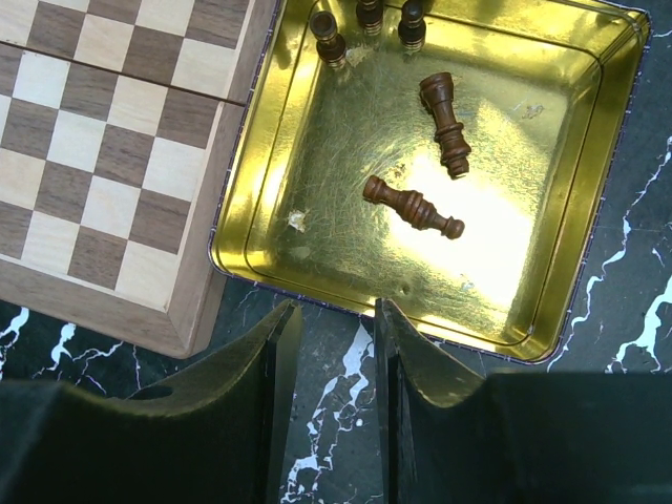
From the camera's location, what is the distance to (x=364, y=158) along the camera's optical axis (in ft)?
0.856

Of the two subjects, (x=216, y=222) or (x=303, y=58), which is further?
(x=303, y=58)

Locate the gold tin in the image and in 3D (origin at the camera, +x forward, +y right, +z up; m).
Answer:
(353, 264), at (0.261, 0.010, -0.007)

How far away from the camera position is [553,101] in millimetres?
246

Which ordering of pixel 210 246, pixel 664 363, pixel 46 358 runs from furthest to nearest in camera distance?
1. pixel 46 358
2. pixel 664 363
3. pixel 210 246

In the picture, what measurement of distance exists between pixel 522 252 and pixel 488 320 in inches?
1.66

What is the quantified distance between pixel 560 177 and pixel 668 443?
0.242 m

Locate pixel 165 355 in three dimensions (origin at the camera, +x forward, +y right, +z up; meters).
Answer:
(0.258, -0.095, -0.058)

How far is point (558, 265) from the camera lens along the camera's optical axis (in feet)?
0.754

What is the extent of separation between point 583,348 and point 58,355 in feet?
1.042

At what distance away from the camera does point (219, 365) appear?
91mm

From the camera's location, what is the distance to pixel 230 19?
0.828 feet

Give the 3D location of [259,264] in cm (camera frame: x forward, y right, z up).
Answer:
(26.3, -4.3, -0.7)

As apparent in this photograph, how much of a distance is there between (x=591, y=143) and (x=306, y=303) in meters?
0.178

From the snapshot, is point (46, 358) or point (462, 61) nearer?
point (462, 61)

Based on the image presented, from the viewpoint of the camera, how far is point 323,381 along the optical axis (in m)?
0.268

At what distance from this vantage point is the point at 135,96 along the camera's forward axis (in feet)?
0.853

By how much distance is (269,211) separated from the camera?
0.872 ft
